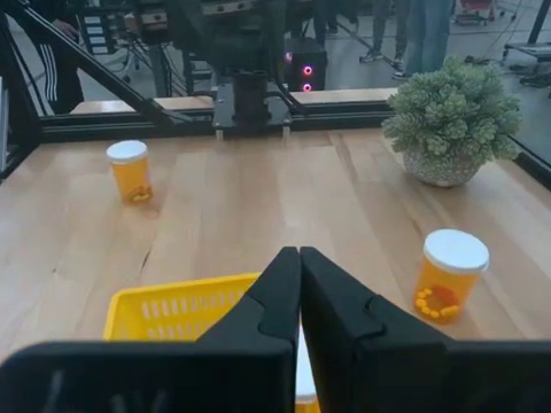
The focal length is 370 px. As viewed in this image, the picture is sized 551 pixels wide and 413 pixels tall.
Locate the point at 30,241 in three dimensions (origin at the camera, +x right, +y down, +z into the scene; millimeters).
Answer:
(-260, 37, 381)

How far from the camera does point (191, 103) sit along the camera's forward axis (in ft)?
2.15

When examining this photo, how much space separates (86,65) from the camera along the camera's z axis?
20.10 inches

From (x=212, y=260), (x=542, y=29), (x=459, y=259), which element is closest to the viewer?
(x=459, y=259)

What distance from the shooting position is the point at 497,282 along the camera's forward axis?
1.104 ft

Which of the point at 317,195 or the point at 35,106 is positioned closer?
the point at 317,195

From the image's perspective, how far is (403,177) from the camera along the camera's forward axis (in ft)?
1.58

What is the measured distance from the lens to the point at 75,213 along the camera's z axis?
1.383 feet

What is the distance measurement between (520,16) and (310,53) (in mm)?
2833

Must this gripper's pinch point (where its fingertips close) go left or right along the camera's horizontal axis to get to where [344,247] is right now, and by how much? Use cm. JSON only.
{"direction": "right", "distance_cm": 6.2}

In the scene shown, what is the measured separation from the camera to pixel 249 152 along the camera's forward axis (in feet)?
1.78

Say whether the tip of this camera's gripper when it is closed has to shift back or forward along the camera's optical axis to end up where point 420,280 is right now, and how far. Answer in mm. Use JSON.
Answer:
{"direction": "forward", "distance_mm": 197}

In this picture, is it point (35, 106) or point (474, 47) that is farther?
point (474, 47)

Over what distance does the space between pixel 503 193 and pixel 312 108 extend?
0.30m

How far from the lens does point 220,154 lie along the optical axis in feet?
1.76

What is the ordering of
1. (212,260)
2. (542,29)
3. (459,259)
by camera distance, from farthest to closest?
(542,29)
(212,260)
(459,259)

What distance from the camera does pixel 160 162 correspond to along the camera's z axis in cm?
51.8

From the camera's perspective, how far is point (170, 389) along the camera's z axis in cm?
3.4

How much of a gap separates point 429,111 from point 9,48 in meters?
0.55

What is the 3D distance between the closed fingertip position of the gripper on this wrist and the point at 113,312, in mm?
185

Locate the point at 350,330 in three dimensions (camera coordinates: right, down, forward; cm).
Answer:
(1.3, 2.1, 6.2)

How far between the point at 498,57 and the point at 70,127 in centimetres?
411.1

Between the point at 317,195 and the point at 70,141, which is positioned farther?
the point at 70,141

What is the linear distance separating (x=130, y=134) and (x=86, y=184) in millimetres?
131

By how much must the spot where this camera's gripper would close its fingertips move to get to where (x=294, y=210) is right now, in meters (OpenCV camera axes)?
(0.014, -0.013, 0.315)

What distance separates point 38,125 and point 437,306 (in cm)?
59.6

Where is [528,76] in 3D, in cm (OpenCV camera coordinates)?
(238.3, -122.7, 347.6)
